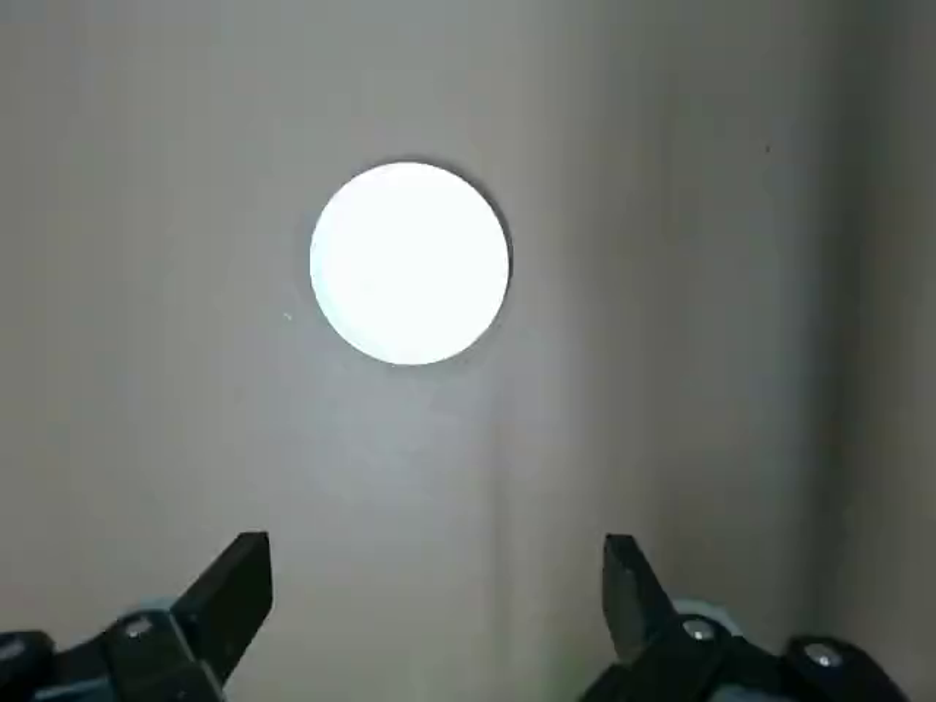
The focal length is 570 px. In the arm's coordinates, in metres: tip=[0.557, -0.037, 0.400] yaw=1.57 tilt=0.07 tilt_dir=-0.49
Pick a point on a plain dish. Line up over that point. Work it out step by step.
Plain dish: at (411, 263)
Going straight down, the gripper lands at: (482, 335)
Offset right in the image ~ -0.066 m
Offset up in the image ~ 0.066 m
Image right, in the arm's axes = (cos(yaw), sin(yaw)) = (cos(1.57), sin(1.57)) = (0.001, 1.000)
Image up, in the arm's axes = (-sin(yaw), cos(yaw)) = (-1.000, 0.001)
Move = offset right * image right + offset up * image up = -0.066 * (0.001, 1.000) + 0.066 * (-1.000, 0.001) = (-0.066, -0.066) m
Goal = tip + move = (0.557, -0.037) + (-0.066, -0.066) = (0.491, -0.103) m
Distance to move = sqrt((-0.066)**2 + (-0.066)**2) = 0.093 m
Lined up before moving (within 0.02 m)? 0.093 >= 0.02, so no
